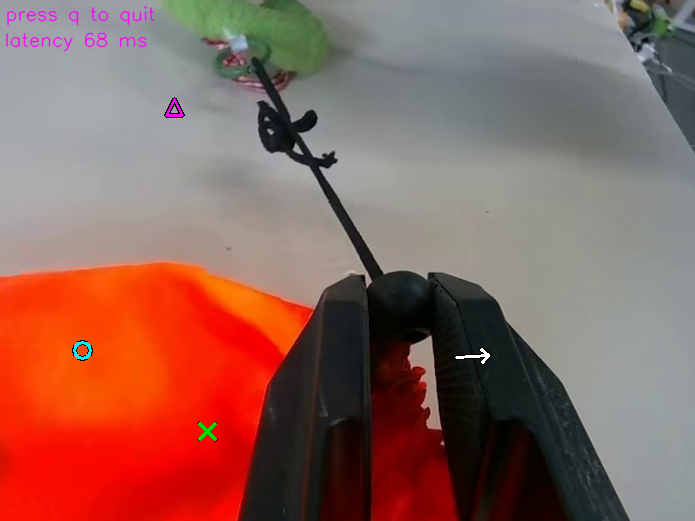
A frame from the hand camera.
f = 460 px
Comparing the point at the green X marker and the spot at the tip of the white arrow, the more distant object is the point at the green X marker.
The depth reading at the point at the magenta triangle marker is 0.192 m.
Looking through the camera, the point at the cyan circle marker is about 0.124 m away.
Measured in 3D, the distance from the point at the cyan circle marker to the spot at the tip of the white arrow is 0.108 m.
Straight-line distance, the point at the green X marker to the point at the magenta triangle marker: 0.135 m.
